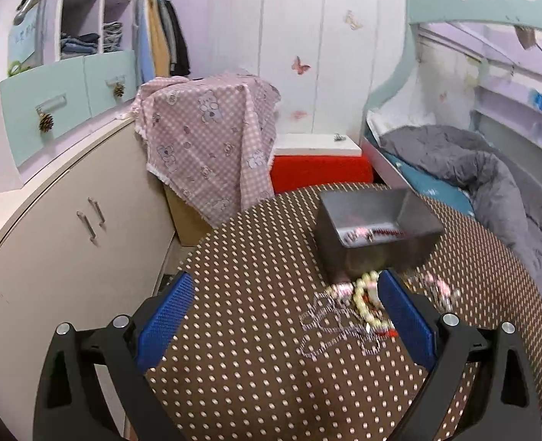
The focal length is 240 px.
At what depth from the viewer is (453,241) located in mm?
294

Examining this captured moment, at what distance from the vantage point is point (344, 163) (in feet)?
4.530

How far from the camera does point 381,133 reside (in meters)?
1.333

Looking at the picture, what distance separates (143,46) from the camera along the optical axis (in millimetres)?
737

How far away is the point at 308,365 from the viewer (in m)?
0.184

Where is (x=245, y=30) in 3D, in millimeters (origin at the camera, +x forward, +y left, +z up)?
(1135, 183, 1192)

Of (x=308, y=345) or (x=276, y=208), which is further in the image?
(x=276, y=208)

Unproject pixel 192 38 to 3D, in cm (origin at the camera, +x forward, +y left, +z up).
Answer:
(107.7, 50.9, 109.9)

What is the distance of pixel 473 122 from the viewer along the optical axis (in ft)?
4.691

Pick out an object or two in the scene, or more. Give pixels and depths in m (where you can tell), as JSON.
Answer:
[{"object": "round brown polka-dot table", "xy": [246, 372], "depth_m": 0.180}, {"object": "beige cabinet", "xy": [74, 257]}, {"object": "pink trinket", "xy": [441, 288], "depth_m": 0.228}, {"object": "thin silver chain", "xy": [334, 332]}, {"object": "metal tray", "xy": [361, 251], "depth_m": 0.219}, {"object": "cream pearl bracelet", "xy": [361, 299]}]

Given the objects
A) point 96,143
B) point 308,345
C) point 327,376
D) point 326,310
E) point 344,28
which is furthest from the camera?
point 344,28

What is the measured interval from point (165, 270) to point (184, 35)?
1379mm

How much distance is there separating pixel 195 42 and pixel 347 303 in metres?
1.563

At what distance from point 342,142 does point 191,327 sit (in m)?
1.506

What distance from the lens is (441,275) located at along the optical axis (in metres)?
0.248

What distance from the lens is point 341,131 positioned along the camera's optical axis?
5.240ft

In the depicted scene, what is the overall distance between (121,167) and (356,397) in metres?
0.890

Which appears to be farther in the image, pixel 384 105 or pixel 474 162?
pixel 384 105
